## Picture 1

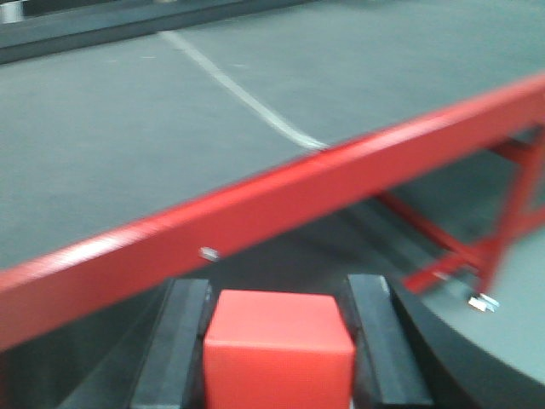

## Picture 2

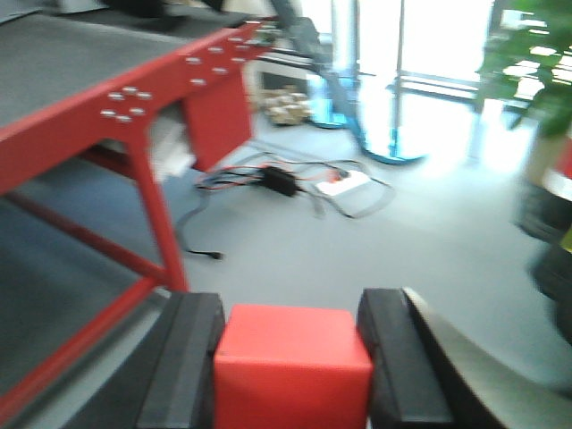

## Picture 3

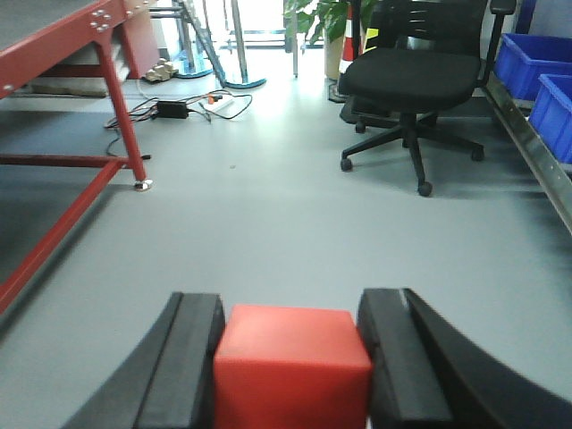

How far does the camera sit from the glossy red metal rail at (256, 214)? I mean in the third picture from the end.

Roughly 24.2 inches.

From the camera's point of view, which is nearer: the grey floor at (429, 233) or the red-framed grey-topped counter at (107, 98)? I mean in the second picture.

The red-framed grey-topped counter.

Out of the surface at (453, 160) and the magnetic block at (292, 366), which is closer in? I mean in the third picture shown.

The magnetic block at (292, 366).

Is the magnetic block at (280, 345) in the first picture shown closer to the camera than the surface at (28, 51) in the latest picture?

Yes.

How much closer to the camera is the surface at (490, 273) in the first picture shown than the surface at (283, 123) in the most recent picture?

45.1 inches.

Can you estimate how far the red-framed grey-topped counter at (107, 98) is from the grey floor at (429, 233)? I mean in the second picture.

Roughly 46.3 inches.

